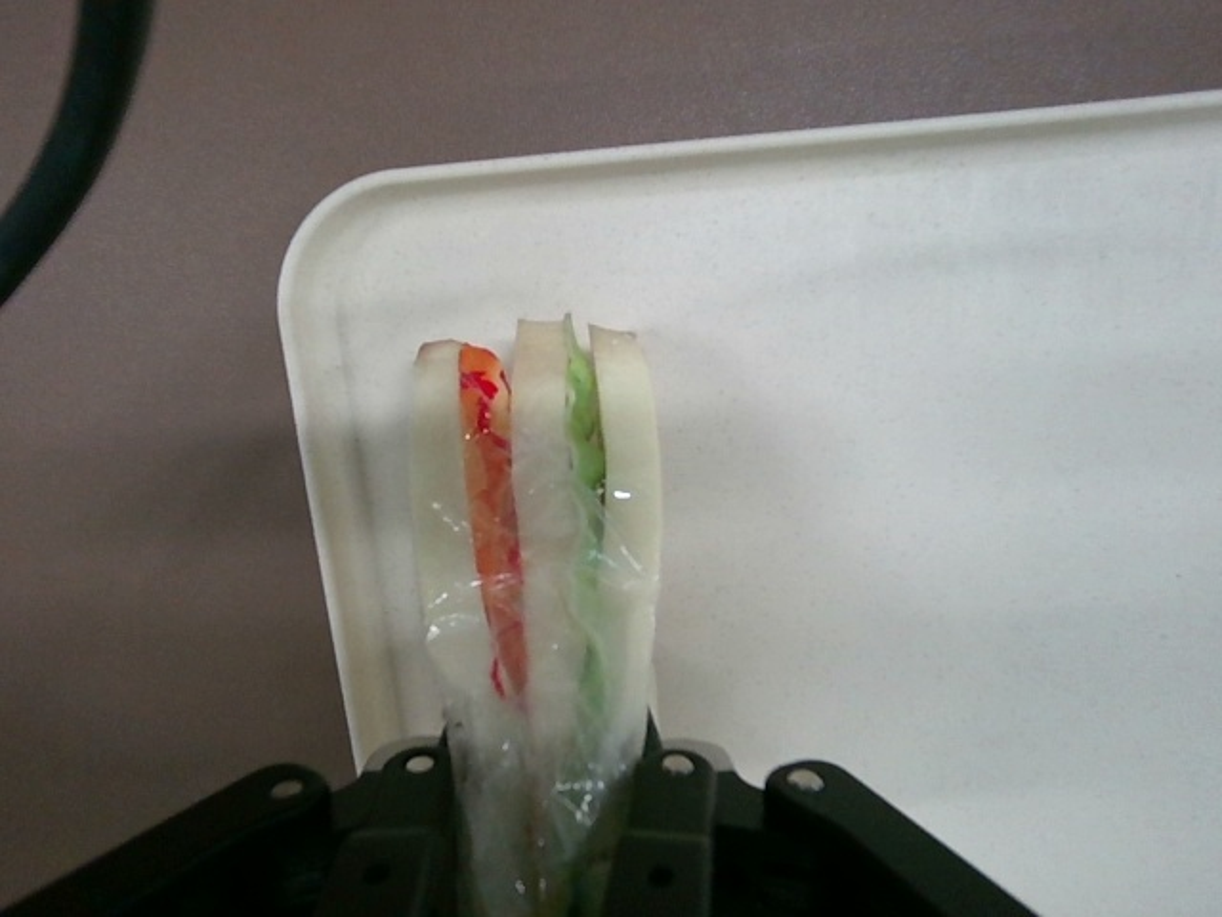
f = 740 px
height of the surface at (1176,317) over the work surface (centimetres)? Roughly 0.0 cm.
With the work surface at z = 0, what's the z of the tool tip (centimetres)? Roughly 4.9 cm.
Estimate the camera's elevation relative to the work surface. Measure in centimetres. Roughly 19.8 cm.
